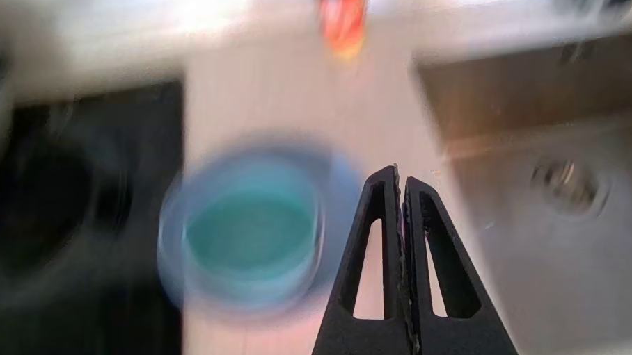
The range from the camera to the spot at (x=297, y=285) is 396 mm.
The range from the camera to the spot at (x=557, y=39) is 616 mm.
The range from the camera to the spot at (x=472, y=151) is 757 mm.
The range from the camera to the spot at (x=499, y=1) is 648 mm.
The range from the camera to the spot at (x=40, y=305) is 450 mm.
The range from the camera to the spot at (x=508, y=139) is 760 mm.
